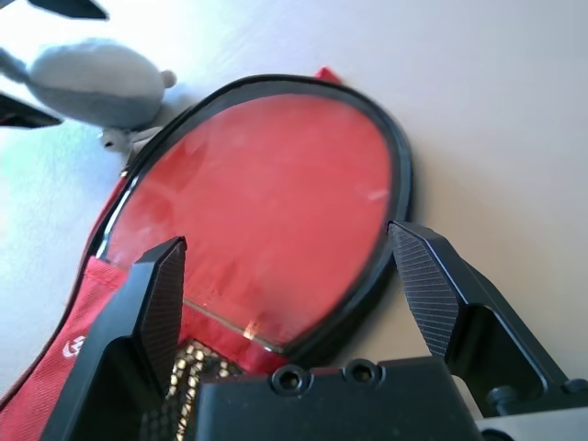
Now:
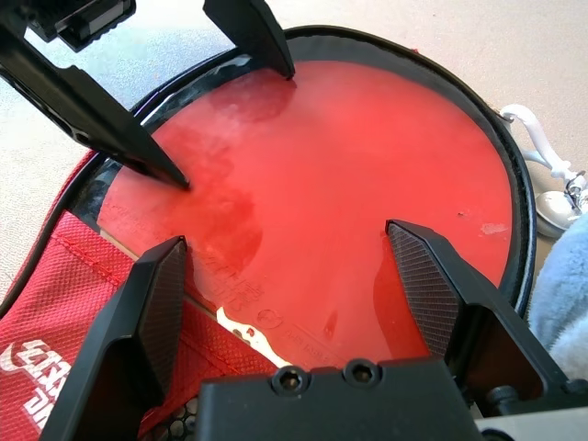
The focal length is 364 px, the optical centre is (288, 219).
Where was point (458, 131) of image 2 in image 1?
[366, 145]
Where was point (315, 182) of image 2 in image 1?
[265, 209]
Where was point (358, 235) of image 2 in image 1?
[298, 238]
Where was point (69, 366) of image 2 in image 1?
hidden
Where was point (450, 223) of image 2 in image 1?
[362, 214]
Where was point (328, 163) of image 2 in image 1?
[273, 194]
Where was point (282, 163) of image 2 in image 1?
[242, 203]
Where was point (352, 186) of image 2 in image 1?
[291, 206]
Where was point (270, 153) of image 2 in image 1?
[233, 198]
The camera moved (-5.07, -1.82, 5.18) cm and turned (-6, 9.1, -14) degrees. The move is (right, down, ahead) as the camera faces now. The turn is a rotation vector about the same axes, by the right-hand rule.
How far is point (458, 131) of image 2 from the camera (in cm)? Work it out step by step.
Same point in image 1: (366, 145)
Lens distortion: small
With the camera's turn undone = (366, 145) rotated by (6, -9.1, 14) degrees = (329, 121)
Shift in x = 329 - 458 = -129 px
Pixels from centre = 329 - 288 = 41 px
Depth = (focal length * move right - pixels from centre * move ahead) / shift = (364 * (-5.07) - 41 * 5.18) / (-129) = (-1845.48 - 212.38) / (-129) = -2057.86 / (-129) = 16.0 cm
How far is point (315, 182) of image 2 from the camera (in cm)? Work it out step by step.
Same point in image 1: (265, 209)
Lens distortion: small
With the camera's turn undone = (265, 209) rotated by (6, -9.1, 14) degrees = (214, 158)
Shift in x = 214 - 315 = -101 px
Pixels from centre = 214 - 288 = -74 px
Depth = (focal length * move right - pixels from centre * move ahead) / shift = (364 * (-5.07) - (-74) * 5.18) / (-101) = (-1845.48 - (-383.32)) / (-101) = -1462.16 / (-101) = 14.5 cm
